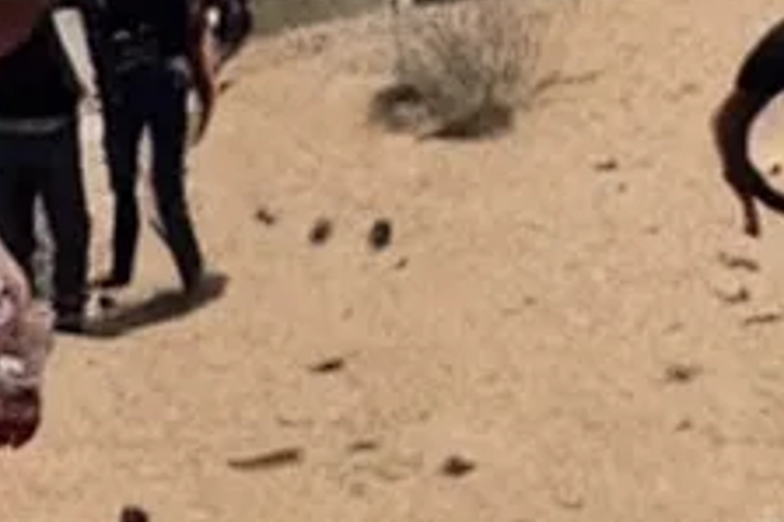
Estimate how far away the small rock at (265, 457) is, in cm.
866.4
